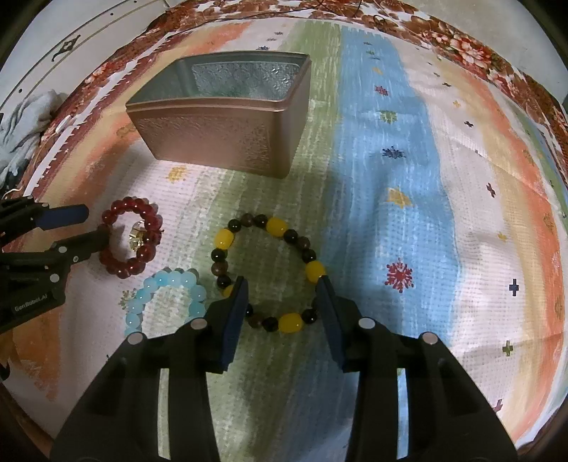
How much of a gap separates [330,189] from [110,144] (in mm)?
276

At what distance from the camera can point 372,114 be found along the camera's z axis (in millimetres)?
197

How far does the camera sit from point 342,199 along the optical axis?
0.158m

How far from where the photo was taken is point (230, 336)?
7.7cm

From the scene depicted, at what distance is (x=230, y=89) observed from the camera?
0.193 metres

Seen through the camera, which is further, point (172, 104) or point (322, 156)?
point (322, 156)

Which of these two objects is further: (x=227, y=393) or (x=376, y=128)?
(x=376, y=128)

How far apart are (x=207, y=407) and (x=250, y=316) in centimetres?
8.5

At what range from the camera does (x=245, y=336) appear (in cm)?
12.4

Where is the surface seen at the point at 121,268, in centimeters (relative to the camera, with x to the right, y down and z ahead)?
(-12.9, 3.1, 13.5)

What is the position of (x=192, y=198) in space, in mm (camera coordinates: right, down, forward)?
(-74, -25, 165)

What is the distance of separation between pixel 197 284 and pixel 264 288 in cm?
4.6

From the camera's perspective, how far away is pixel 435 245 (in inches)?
5.09

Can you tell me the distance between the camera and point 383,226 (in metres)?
0.137

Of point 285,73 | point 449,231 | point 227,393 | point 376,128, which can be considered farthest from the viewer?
point 376,128

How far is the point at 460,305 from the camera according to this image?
11.7 cm

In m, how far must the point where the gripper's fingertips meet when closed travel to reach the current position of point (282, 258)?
0.024

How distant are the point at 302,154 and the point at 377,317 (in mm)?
139

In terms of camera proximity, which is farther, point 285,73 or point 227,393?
point 285,73

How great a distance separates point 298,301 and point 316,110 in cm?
18.5

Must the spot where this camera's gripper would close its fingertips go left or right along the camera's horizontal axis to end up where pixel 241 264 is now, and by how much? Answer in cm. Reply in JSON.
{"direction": "left", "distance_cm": 3.0}

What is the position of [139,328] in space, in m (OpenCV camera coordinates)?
(-0.105, 0.072, 0.121)

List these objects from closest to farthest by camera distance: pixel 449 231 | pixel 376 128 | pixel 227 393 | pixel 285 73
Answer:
1. pixel 227 393
2. pixel 449 231
3. pixel 285 73
4. pixel 376 128

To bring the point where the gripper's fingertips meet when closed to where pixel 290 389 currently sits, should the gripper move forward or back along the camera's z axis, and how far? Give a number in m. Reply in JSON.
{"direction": "back", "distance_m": 0.024}

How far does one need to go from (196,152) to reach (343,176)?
0.399 ft

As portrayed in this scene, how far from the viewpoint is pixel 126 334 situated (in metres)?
0.118

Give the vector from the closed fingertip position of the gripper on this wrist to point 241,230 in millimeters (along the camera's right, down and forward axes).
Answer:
(-31, -36, 24)
